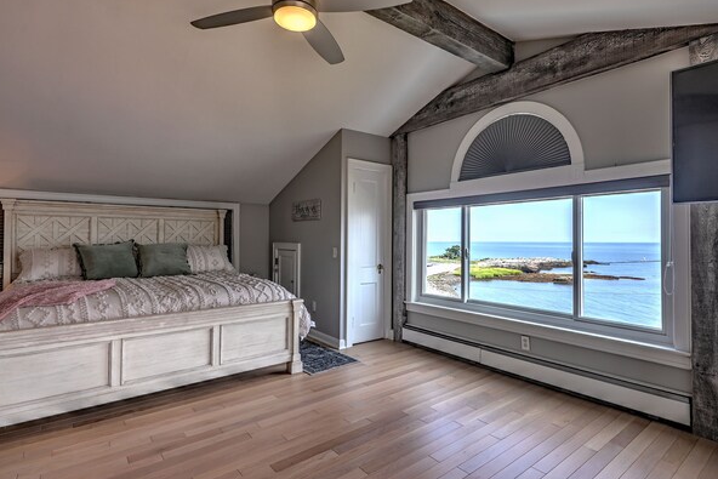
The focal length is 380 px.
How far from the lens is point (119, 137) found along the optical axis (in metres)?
3.71

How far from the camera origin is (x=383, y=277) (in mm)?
4657

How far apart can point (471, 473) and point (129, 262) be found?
12.5 feet

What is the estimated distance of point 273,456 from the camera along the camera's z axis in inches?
85.6

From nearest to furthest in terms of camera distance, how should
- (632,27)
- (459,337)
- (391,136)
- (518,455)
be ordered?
1. (518,455)
2. (632,27)
3. (459,337)
4. (391,136)

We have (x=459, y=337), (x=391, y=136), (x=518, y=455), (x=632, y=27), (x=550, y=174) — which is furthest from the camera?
(x=391, y=136)

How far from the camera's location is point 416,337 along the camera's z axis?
14.1 feet

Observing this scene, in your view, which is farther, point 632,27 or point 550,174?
point 550,174

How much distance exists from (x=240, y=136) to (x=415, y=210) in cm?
207

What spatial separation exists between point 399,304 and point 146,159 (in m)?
3.21

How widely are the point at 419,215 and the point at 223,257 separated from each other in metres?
2.54

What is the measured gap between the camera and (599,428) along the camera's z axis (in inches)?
96.6

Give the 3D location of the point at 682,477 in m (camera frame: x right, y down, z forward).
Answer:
(1.70, 1.25, 1.95)

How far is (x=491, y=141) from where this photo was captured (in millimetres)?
3664

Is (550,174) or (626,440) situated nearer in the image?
(626,440)

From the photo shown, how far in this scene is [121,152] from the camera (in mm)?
3926

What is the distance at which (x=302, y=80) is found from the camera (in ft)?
11.5

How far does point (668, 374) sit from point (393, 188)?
10.2ft

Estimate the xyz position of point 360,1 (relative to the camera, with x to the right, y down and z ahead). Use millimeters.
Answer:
(12, -1266, 2052)

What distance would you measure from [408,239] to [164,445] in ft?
9.96

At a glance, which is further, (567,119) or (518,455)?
(567,119)

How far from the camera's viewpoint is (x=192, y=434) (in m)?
2.43

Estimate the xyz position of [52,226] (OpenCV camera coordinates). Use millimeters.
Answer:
(-3379, -146, 4323)
